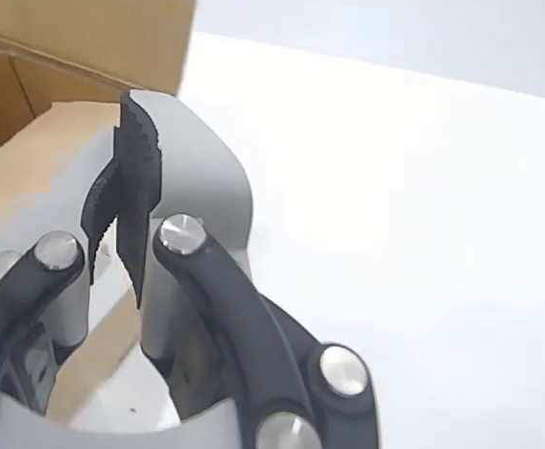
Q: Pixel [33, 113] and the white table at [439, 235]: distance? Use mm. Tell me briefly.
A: roughly 322 millimetres
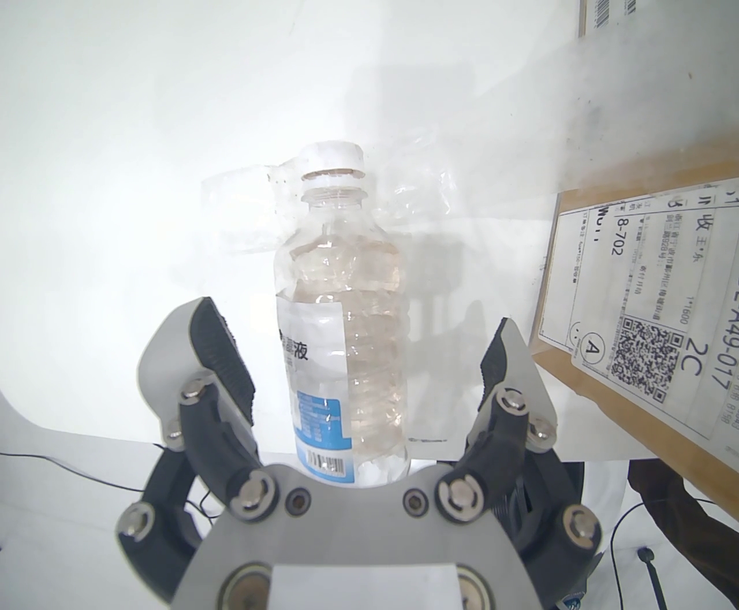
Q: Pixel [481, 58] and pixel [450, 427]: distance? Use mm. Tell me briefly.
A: roughly 230 millimetres
